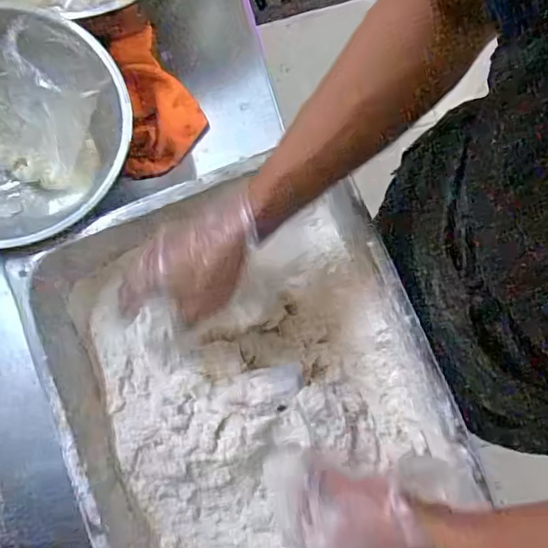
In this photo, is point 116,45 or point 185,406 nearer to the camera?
point 185,406

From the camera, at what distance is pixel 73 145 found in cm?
58.9

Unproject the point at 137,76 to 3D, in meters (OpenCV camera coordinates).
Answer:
(-0.148, -0.214, 0.616)

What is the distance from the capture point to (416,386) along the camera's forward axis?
52.4 cm

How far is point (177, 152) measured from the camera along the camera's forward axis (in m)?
0.627

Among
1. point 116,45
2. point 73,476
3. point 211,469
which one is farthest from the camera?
point 116,45

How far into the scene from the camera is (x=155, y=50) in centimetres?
62.7

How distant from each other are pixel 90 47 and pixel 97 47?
1.5cm

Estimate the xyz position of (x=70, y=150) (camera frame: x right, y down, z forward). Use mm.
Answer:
(-212, -128, 590)

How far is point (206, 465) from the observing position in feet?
1.757

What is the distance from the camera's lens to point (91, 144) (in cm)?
59.6

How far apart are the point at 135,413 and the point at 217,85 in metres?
0.366

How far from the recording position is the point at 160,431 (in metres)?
0.542

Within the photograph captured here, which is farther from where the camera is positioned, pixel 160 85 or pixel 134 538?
pixel 160 85

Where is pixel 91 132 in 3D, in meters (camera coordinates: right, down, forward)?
(-0.190, -0.147, 0.590)

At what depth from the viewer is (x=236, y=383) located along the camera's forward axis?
1.691 feet

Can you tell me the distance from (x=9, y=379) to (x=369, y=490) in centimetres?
40.1

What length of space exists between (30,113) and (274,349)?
0.332 m

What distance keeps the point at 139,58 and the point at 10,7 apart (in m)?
0.133

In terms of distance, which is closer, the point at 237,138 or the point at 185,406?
the point at 185,406

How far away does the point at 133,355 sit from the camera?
57.7 cm

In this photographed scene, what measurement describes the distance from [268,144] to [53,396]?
1.131 ft

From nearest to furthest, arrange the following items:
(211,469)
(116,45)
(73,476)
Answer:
(73,476)
(211,469)
(116,45)
